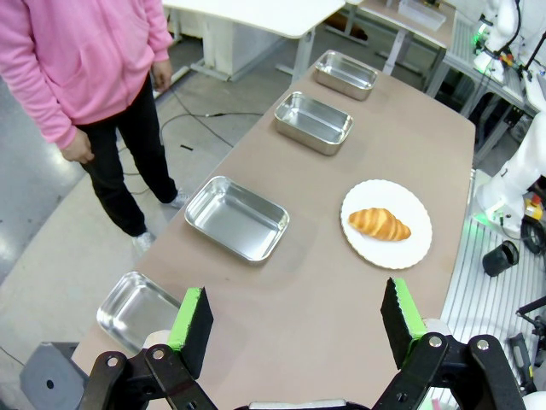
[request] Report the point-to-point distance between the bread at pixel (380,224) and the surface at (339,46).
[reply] 2506 mm
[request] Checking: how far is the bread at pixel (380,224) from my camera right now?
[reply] 622 mm
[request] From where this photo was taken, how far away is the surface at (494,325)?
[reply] 708 mm
